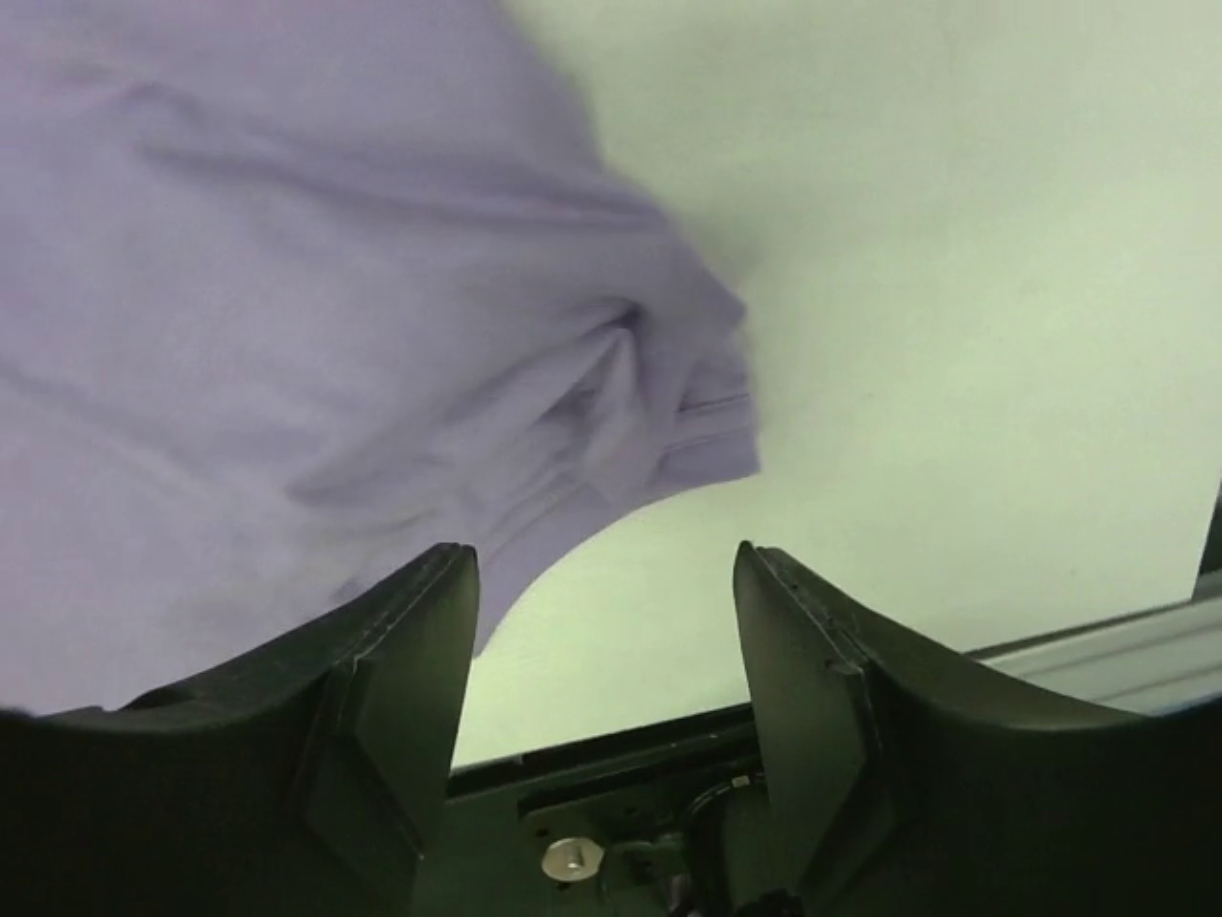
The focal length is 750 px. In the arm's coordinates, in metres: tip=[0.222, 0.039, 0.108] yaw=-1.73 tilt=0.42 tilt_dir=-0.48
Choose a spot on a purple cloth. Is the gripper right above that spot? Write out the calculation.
Purple cloth: pixel (340, 310)
Going straight down, the gripper lands at: (550, 366)
Error right in the image ≈ -0.063 m
Error up in the image ≈ 0.021 m
Image right, in the arm's axes = (cos(yaw), sin(yaw)) = (cos(-1.73), sin(-1.73)) = (-0.159, -0.987)
Image up, in the arm's axes = (-sin(yaw), cos(yaw)) = (0.987, -0.159)
Move = error right * image right + error up * image up = -0.063 * (-0.159, -0.987) + 0.021 * (0.987, -0.159) = (0.031, 0.059) m
New position = tip + move = (0.222, 0.039) + (0.031, 0.059) = (0.253, 0.098) m
Distance to move = sqrt(0.031^2 + 0.059^2) = 0.067 m
Lined up (within 0.02 m)? 0.067 >= 0.02, so no
